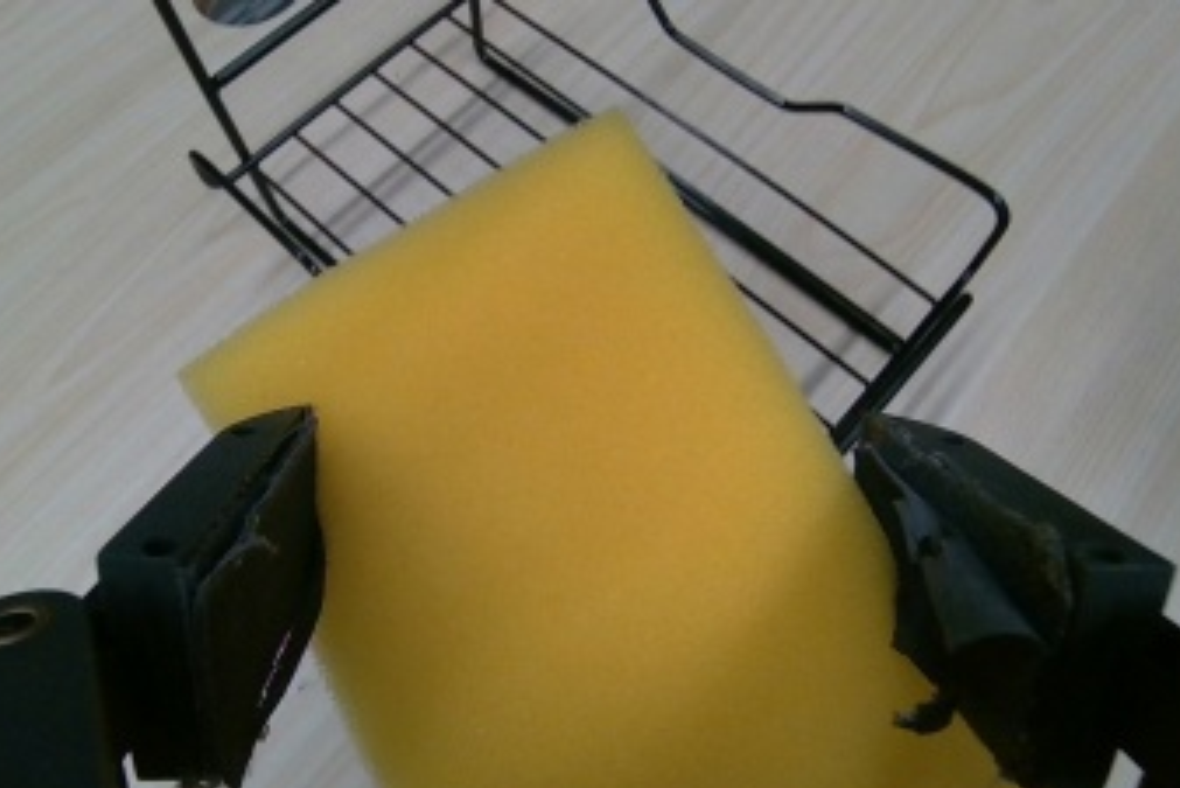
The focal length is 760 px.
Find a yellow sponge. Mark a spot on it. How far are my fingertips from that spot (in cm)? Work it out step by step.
Where the fingertips would meet: at (583, 471), depth ≈ 11.4 cm
Yellow sponge: at (618, 674), depth ≈ 8.8 cm
Forward = object depth - fingertip depth = 8.8 - 11.4 = -2.6 cm
Right of the fingertips ≈ 0.2 cm
Down from the fingertips ≈ 2.2 cm
Straight-line distance = sqrt(forward^2 + right^2 + down^2) = sqrt((-2.6)^2 + 0.2^2 + 2.2^2) = 3.4 cm
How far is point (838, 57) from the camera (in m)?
0.294
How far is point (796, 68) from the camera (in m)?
0.293
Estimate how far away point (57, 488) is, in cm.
24.6
